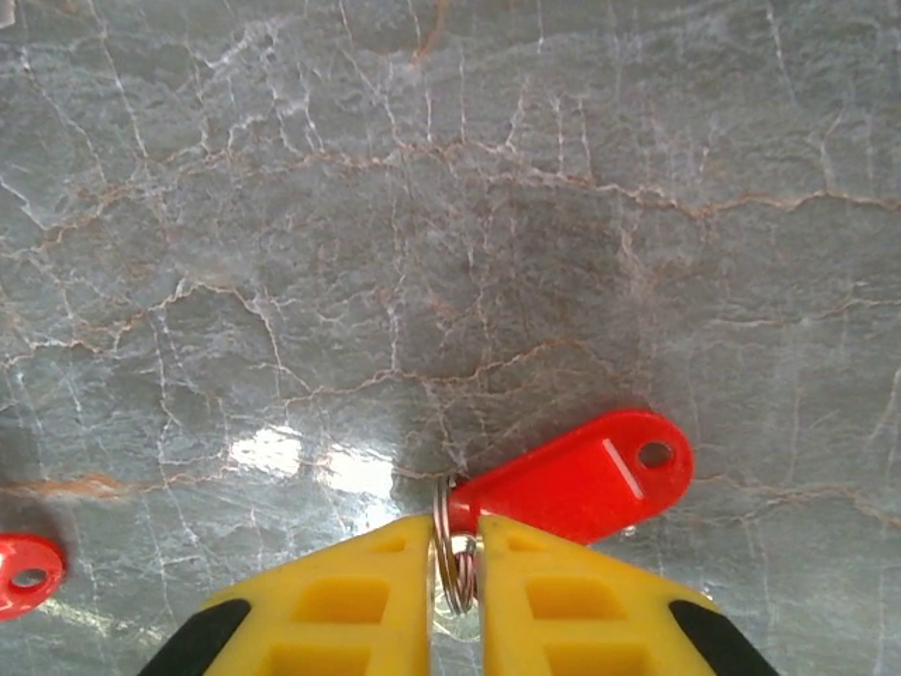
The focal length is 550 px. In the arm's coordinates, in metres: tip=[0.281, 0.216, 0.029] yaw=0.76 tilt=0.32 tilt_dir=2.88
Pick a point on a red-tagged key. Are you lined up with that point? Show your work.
Red-tagged key: pixel (608, 475)
Going straight down, the gripper lands at: (468, 507)
Error right in the picture ≈ 0.026 m
Error up in the picture ≈ 0.008 m
Picture right, in the arm's axes = (cos(yaw), sin(yaw)) = (cos(0.76), sin(0.76)) = (0.725, 0.689)
Picture up, in the arm's axes = (-sin(yaw), cos(yaw)) = (-0.689, 0.725)
Move = error right × picture right + error up × picture up = 0.026 × (0.725, 0.689) + 0.008 × (-0.689, 0.725) = (0.013, 0.024) m
New position = tip + move = (0.281, 0.216) + (0.013, 0.024) = (0.294, 0.240) m
Length of the move = √(0.013² + 0.024²) = 0.027 m
Lined up (within 0.02 m)? 0.027 ≥ 0.02, so no
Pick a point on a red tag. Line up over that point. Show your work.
Red tag: pixel (26, 555)
Going straight down, the gripper lands at: (468, 507)
Error right in the picture ≈ -0.097 m
Error up in the picture ≈ -0.018 m
Picture right, in the arm's axes = (cos(yaw), sin(yaw)) = (cos(0.76), sin(0.76)) = (0.725, 0.689)
Picture up, in the arm's axes = (-sin(yaw), cos(yaw)) = (-0.689, 0.725)
Move = error right × picture right + error up × picture up = -0.097 × (0.725, 0.689) + (-0.018) × (-0.689, 0.725) = (-0.058, -0.080) m
New position = tip + move = (0.281, 0.216) + (-0.058, -0.080) = (0.223, 0.136) m
Length of the move = √((-0.058)² + (-0.080)²) = 0.099 m
Already lined up (within 0.02 m)? 0.099 ≥ 0.02, so no
